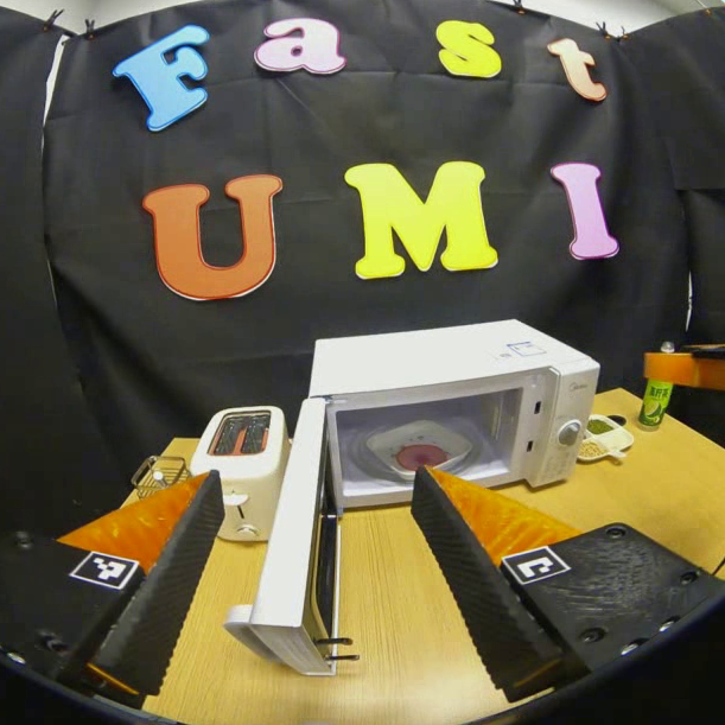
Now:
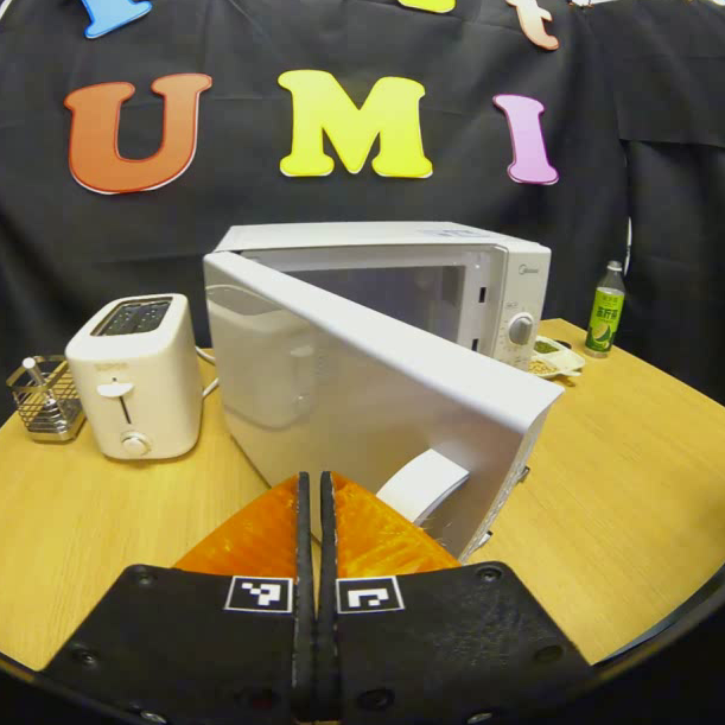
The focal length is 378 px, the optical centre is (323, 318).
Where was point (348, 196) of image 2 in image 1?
[420, 292]
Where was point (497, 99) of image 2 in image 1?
[555, 170]
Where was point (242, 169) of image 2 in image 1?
[320, 271]
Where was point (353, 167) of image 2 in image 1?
[422, 265]
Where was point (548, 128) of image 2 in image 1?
[606, 193]
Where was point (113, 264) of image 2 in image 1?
[210, 364]
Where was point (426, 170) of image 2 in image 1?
[492, 259]
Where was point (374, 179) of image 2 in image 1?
[444, 274]
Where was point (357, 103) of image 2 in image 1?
[422, 196]
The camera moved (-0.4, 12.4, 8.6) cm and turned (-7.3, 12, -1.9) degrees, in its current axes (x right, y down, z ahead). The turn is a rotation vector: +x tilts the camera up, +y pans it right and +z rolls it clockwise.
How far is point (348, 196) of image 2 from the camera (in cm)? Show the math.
Same point in image 1: (420, 292)
Lens distortion: too large to triangulate
Depth by eye ≈ 79.5 cm
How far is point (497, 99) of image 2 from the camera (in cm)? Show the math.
Same point in image 1: (555, 170)
Lens distortion: too large to triangulate
Depth by eye ≈ 76.2 cm
